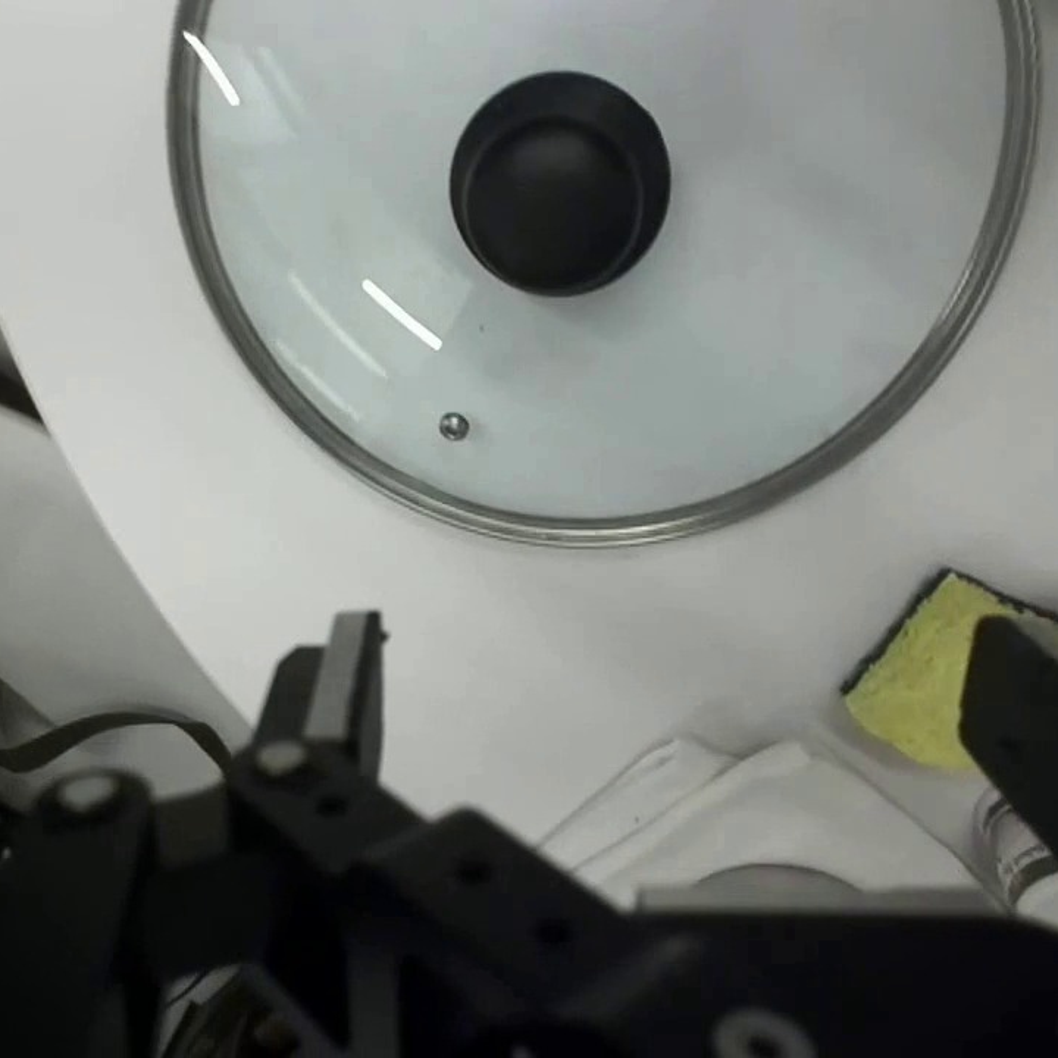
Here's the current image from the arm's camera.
Q: Let's figure out how wide the black knob is.
A. 3.5 cm B. 5.7 cm
A: B.
Q: Between the black knob at pixel (x=560, y=159) and the lid at pixel (x=600, y=237), how far is it?
A: 2.2 cm
